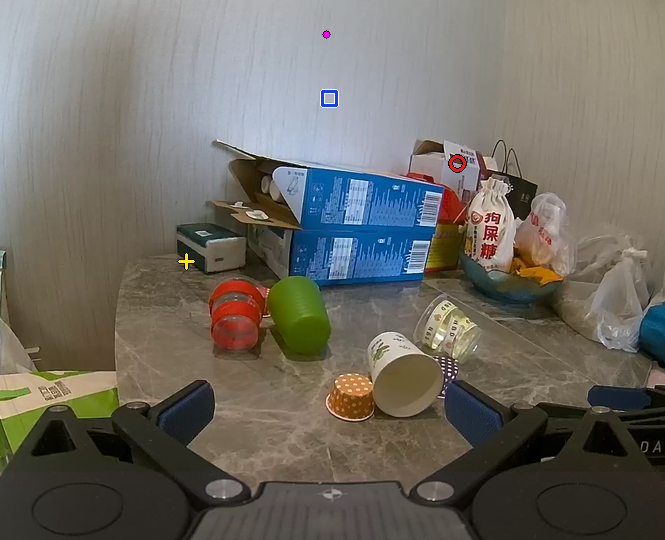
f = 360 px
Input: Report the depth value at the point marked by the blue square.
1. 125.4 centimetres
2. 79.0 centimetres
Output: 2.
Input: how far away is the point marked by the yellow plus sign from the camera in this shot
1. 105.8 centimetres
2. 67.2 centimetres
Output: 2.
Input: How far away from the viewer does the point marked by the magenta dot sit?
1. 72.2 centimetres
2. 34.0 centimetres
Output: 1.
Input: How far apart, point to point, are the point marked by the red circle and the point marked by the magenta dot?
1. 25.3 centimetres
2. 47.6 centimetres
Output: 2.
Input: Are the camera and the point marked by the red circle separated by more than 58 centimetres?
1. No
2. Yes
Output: 2.
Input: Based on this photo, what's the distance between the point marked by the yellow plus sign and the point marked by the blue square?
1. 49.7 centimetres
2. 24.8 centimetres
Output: 1.
